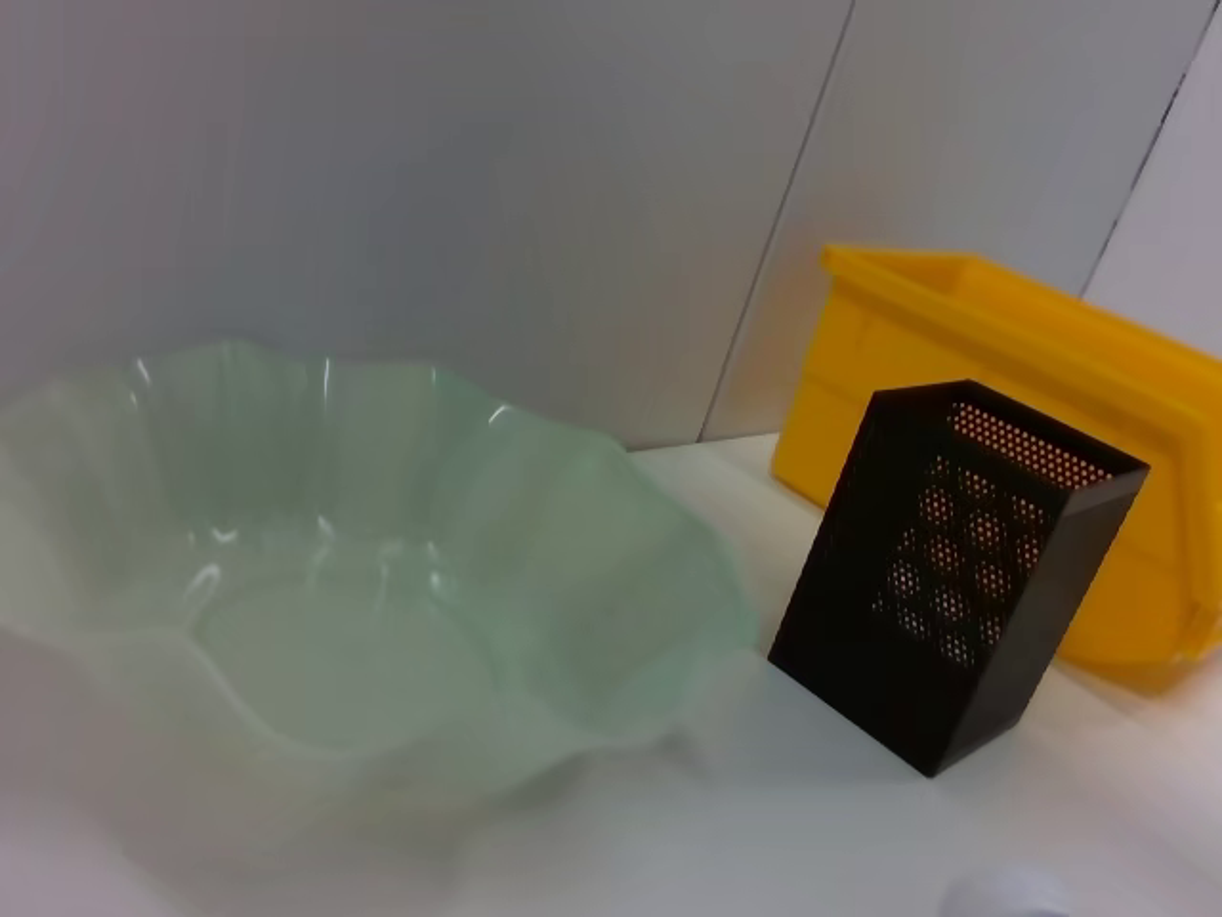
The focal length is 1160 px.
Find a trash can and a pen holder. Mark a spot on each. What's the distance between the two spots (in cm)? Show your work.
Trash can: pixel (1032, 421), depth ~ 41.5 cm
Pen holder: pixel (955, 574), depth ~ 36.7 cm
Gap in the image plane ~ 6.5 cm
Depth gap = 41.5 - 36.7 = 4.8 cm
Straight-line distance = sqrt(gap in the image plane**2 + depth gap**2) = sqrt(6.5**2 + 4.8**2) = 8.1 cm
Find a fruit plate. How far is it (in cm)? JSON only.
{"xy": [344, 614], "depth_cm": 37.0}
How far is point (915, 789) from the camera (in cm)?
37.6
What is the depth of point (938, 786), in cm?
38.2
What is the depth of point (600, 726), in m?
0.345
